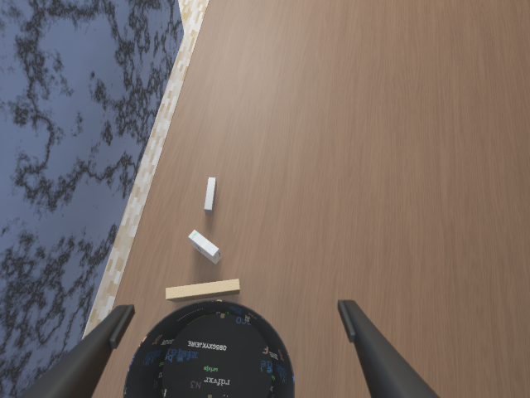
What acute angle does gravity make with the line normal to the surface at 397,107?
About 0 deg

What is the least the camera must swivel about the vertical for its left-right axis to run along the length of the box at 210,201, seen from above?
About 86 deg

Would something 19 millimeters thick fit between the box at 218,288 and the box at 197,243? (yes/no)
Yes

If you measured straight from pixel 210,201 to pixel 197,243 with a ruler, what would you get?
About 102 millimeters

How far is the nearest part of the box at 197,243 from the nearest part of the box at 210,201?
About 52 millimeters

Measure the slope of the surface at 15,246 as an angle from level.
About 90 deg

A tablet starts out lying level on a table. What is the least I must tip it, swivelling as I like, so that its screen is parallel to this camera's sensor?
About 21 deg

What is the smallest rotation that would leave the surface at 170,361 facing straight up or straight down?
About 1 deg

